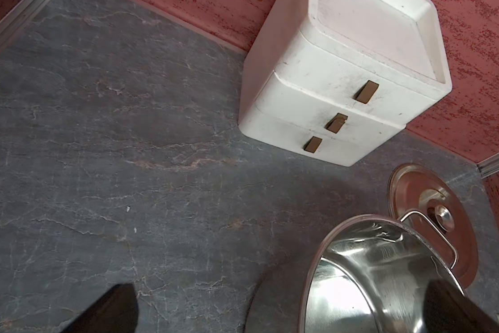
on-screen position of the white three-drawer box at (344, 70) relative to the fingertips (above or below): Above.
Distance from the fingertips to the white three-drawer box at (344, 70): 0.367 m.
